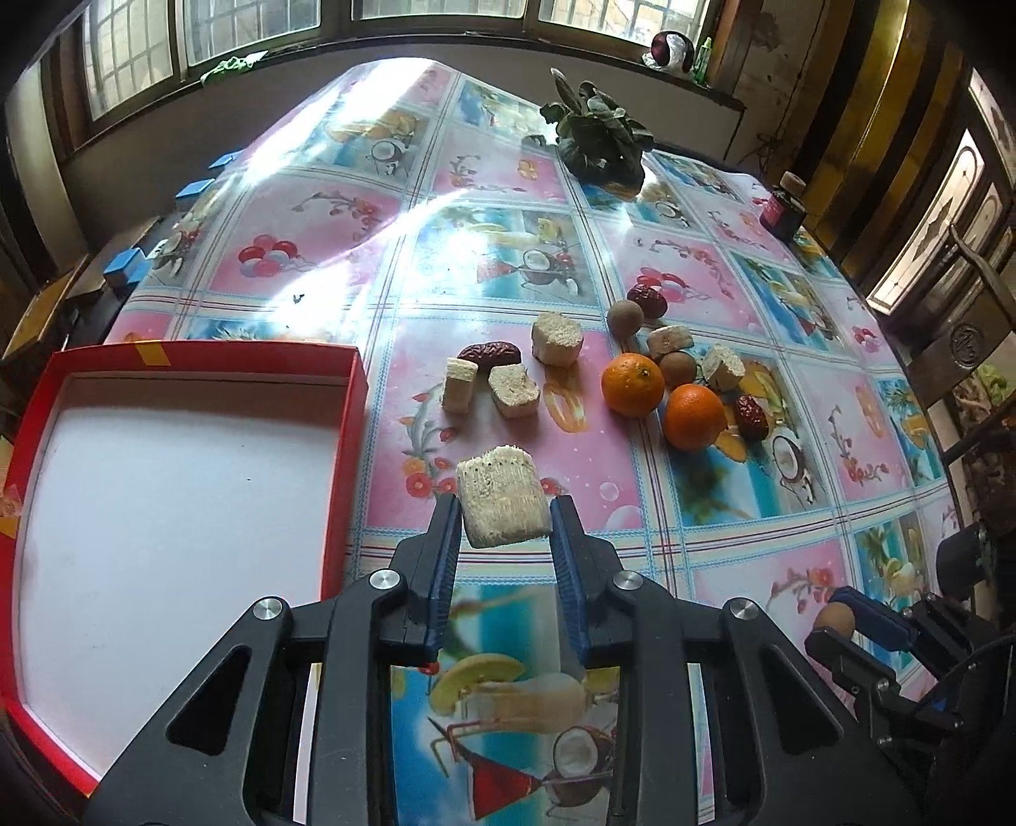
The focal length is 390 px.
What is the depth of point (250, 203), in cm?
23.4
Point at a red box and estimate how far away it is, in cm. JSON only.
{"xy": [191, 362], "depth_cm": 16.3}
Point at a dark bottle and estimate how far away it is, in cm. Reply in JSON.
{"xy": [785, 206], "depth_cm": 36.0}
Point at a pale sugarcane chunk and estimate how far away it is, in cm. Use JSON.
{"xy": [502, 499], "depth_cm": 11.1}
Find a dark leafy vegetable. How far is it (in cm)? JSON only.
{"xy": [601, 136], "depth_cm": 34.3}
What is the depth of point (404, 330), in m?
0.219
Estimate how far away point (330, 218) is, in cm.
25.9
